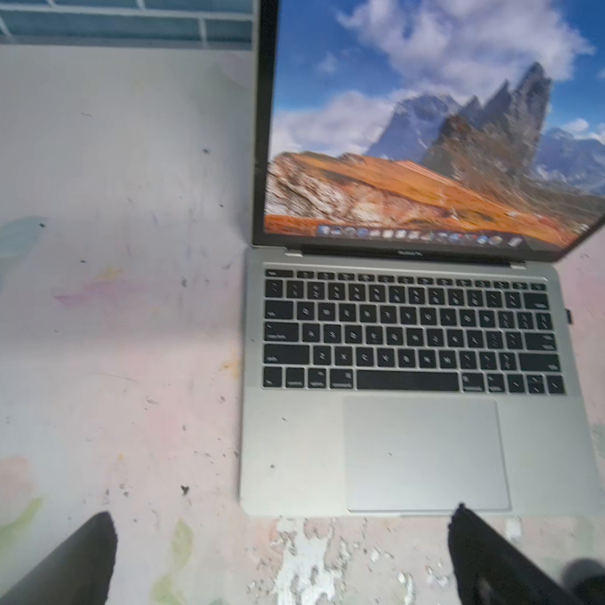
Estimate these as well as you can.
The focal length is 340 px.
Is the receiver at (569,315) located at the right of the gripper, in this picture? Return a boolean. True
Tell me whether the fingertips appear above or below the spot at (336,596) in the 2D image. Above
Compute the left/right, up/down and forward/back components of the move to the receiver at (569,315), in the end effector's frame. 28.7 centimeters to the right, 5.6 centimeters down and 24.1 centimeters forward
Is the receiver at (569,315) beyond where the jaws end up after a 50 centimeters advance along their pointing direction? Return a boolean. False
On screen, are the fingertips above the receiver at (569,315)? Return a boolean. False
